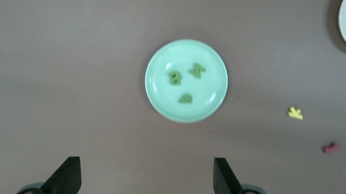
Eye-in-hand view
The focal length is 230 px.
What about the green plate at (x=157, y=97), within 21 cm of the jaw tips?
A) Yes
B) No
B
